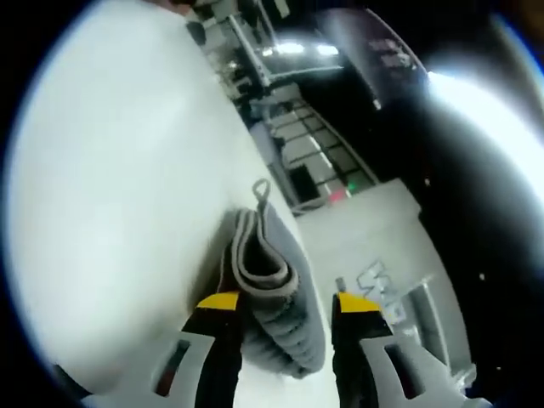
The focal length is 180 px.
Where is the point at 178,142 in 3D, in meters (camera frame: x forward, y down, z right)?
(0.162, -0.075, -0.113)

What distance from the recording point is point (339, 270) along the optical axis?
7.750 feet

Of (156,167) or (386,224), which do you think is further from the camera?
(386,224)

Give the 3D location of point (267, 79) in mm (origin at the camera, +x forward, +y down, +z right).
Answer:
(424, -386, -45)

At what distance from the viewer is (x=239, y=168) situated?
0.363 metres

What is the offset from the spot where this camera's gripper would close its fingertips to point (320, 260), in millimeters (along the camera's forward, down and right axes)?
(2386, 661, 529)

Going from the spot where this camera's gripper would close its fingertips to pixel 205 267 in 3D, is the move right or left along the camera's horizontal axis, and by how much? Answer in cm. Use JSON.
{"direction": "left", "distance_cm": 7.7}

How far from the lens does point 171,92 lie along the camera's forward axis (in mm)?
161

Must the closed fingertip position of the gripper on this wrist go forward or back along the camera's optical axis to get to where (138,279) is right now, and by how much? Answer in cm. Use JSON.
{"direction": "back", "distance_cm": 5.7}

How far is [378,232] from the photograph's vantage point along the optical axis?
2.420 metres

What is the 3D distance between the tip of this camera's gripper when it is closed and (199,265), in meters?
0.080

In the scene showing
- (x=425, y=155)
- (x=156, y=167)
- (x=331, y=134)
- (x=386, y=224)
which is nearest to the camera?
(x=156, y=167)

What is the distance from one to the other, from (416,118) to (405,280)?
227.0cm

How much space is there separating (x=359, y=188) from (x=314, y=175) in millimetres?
1064

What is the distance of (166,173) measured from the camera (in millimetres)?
128

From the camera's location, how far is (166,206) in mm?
118

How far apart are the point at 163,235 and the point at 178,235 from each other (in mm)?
17

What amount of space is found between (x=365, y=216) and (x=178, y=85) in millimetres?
2806

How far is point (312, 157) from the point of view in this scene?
164.94 inches

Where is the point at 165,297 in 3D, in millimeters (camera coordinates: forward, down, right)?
(83, 53, -72)

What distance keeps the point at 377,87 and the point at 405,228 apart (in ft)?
8.327

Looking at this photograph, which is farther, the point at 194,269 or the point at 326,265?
the point at 326,265

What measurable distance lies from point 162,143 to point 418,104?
2.644 metres

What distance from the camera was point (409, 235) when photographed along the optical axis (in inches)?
88.10

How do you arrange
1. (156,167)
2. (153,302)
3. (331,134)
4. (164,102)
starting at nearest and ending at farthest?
(153,302), (156,167), (164,102), (331,134)

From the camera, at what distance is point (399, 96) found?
417 mm
